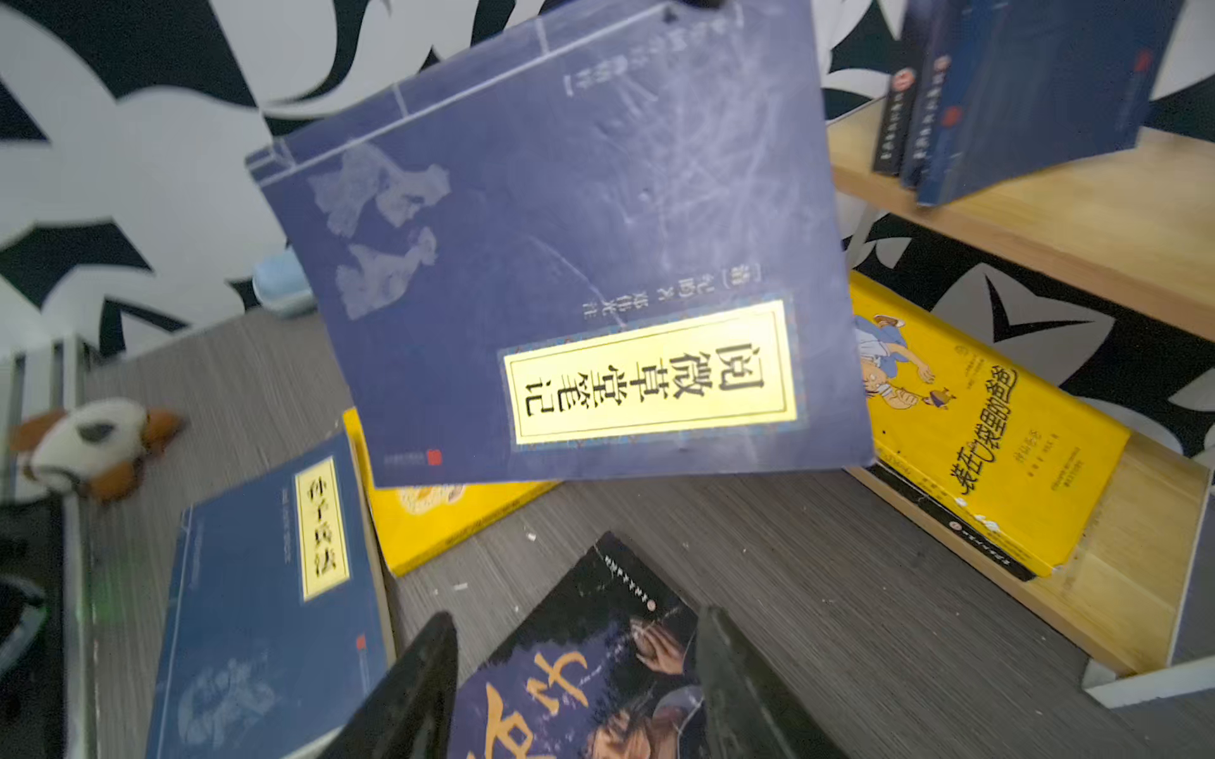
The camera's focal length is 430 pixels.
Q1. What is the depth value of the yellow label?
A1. 0.137 m

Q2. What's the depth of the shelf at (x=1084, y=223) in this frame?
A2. 0.196 m

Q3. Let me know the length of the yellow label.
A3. 0.094 m

